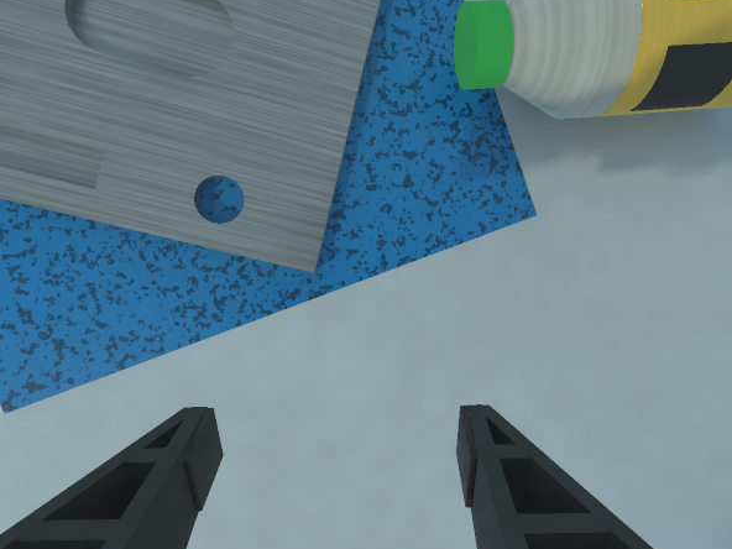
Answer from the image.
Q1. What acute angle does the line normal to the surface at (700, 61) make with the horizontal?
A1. 50°.

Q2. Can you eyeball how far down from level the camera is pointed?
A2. 86°.

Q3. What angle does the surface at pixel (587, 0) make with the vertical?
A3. 59°.

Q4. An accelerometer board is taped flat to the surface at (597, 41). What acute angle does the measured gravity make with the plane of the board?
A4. 53°.

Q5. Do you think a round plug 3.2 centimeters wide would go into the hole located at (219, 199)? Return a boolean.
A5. False

